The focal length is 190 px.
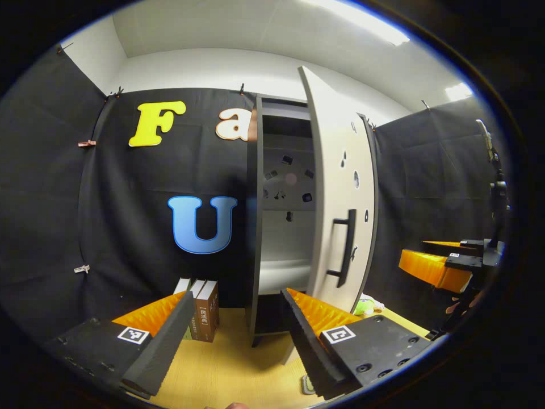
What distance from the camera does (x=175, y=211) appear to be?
747 millimetres

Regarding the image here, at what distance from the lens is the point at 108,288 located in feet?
1.79

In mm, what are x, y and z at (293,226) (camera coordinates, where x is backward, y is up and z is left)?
(-788, -107, -95)

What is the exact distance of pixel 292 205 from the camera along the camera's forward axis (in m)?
0.79

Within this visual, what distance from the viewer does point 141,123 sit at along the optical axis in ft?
2.16

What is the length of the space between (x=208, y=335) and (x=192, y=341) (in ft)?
0.31

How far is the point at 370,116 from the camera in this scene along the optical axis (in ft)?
3.75

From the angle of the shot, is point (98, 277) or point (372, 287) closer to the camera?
point (98, 277)

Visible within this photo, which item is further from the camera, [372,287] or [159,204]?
[372,287]

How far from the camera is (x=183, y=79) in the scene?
754mm

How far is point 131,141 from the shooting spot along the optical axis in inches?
25.31

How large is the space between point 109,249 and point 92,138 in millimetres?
663

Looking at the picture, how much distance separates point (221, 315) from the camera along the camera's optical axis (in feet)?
2.33

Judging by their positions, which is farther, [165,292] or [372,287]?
[372,287]

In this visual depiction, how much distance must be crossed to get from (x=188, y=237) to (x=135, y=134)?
0.66 m

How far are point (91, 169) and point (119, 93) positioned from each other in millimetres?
572

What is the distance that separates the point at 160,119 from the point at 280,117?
64.5 cm

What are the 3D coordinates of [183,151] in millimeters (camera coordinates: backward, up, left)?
(-761, 293, 418)

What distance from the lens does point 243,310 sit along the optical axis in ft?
2.56

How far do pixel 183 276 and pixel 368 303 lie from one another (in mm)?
949

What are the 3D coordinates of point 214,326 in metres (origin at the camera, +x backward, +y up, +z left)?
(-0.543, -0.553, 0.198)
